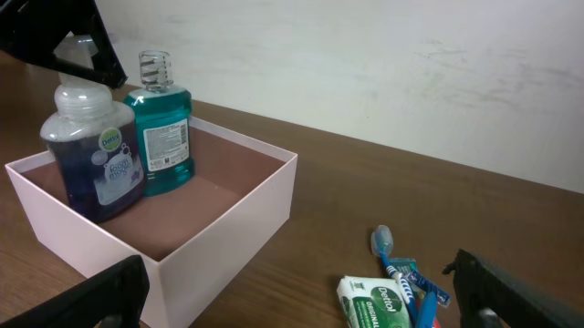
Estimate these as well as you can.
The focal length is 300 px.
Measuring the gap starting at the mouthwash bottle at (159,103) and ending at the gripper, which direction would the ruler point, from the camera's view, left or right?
Right
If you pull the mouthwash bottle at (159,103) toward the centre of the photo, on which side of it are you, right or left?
Right
